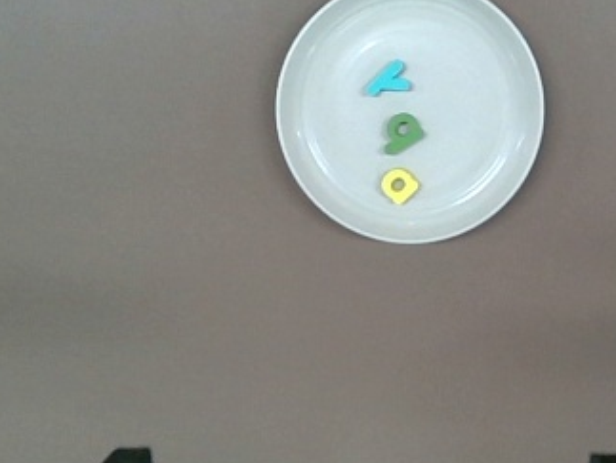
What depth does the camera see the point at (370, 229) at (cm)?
The depth is 57.1 centimetres.
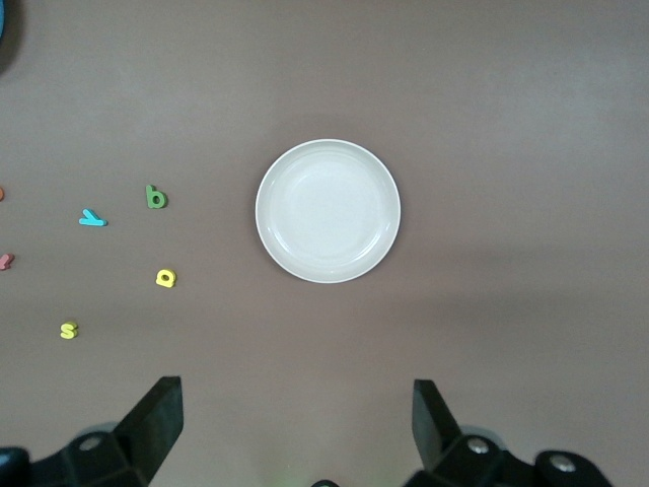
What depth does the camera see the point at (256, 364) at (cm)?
The depth is 60.9 centimetres.
